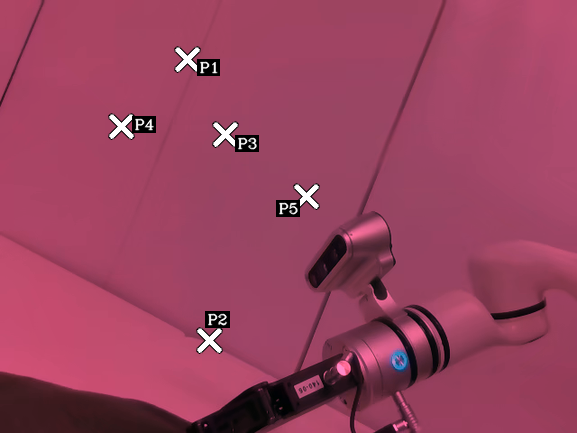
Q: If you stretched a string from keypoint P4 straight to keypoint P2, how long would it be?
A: Approximately 434mm.
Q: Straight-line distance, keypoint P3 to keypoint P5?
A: Approximately 189mm.
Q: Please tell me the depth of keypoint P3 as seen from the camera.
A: Approximately 954mm.
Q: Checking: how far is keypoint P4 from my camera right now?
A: Approximately 1033mm.
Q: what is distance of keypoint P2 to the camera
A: Approximately 907mm.
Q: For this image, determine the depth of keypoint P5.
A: Approximately 885mm.
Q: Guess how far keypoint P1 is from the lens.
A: Approximately 1003mm.
